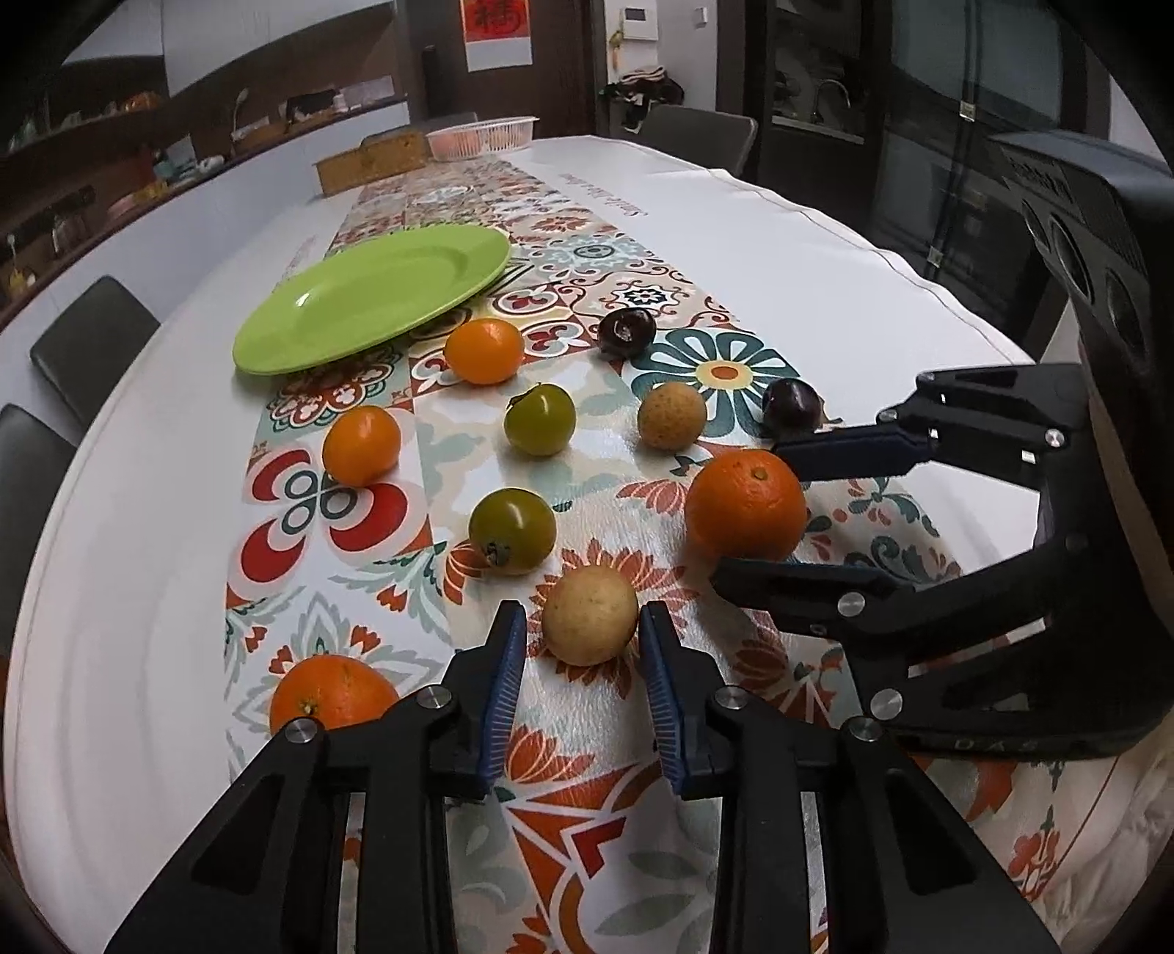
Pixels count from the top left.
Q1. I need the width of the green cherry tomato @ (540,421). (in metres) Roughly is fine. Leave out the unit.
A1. 0.03

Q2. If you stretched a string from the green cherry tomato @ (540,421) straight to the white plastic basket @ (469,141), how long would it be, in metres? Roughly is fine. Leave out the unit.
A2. 0.96

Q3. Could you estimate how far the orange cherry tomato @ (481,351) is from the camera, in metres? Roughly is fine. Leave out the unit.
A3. 0.19

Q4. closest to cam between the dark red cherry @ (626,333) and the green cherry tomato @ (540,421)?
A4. green cherry tomato

